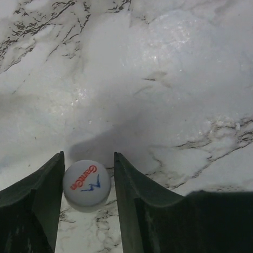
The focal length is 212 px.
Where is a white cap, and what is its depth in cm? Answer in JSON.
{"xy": [87, 183], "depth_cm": 13.1}
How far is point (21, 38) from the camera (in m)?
0.148
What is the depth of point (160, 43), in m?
0.132
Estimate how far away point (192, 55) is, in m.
0.129
